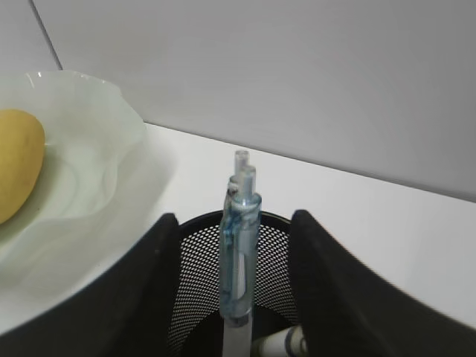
[request] Which way is the pen holder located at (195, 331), left or right of the gripper jaws?
[reply] left
[request] How far must the end effector move forward until its tips are level with the pen holder?
[reply] approx. 4.1 cm
